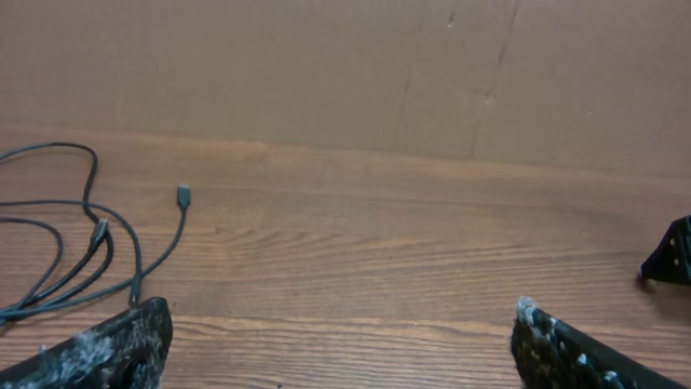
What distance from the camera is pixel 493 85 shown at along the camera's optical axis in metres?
0.582

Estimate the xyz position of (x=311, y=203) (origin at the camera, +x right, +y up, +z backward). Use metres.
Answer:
(-0.045, -0.010, -0.450)

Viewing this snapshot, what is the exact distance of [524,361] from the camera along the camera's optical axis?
8.9 cm

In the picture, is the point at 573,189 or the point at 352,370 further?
the point at 573,189

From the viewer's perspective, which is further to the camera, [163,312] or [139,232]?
[139,232]

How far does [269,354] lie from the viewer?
264 millimetres

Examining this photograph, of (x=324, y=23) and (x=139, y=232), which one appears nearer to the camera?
(x=139, y=232)

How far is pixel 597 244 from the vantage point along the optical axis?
1.469 ft

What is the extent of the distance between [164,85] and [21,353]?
16.21 inches

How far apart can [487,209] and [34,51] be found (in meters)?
0.688

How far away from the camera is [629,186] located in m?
0.624

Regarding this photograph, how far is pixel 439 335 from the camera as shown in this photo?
11.70 inches

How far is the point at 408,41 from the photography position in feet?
1.759

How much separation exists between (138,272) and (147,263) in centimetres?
1.7

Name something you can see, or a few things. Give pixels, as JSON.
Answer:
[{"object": "cables", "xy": [98, 231]}]

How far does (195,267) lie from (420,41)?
449mm

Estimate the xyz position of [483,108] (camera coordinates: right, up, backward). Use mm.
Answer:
(234, 149, -600)

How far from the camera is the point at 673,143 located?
2.177ft
